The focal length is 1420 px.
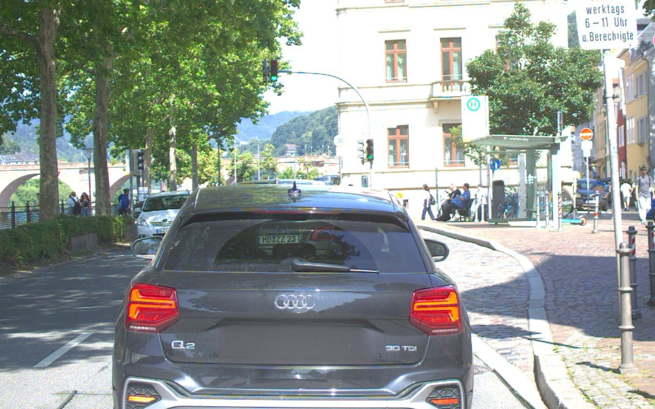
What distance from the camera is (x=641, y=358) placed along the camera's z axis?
34.3 ft

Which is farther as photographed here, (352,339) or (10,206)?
(10,206)

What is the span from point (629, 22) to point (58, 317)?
8.61 metres

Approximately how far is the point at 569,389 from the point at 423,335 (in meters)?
3.25

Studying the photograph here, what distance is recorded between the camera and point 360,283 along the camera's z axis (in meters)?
6.40

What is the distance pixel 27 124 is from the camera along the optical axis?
48110mm

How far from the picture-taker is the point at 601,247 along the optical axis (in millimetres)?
25616

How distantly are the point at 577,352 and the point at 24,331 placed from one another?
6.40 m

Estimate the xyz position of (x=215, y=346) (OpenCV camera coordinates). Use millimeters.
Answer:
(-504, 640, 6378)

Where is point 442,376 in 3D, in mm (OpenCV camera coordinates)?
(526, 786, 6495)

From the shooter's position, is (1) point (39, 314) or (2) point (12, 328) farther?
(1) point (39, 314)

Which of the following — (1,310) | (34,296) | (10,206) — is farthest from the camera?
(10,206)

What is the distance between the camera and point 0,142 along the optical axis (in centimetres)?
5200

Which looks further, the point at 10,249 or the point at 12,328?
the point at 10,249

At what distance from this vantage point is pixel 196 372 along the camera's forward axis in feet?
21.0

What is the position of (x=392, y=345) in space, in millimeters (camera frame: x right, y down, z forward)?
(298, 642, 6492)

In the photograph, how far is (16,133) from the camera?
161ft

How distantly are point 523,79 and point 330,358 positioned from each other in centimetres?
3755

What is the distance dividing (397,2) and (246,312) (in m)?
63.7

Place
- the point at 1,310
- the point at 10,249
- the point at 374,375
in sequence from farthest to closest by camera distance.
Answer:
1. the point at 10,249
2. the point at 1,310
3. the point at 374,375

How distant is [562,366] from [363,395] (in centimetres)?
445

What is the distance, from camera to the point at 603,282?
1877 cm

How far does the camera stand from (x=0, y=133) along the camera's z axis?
4865cm
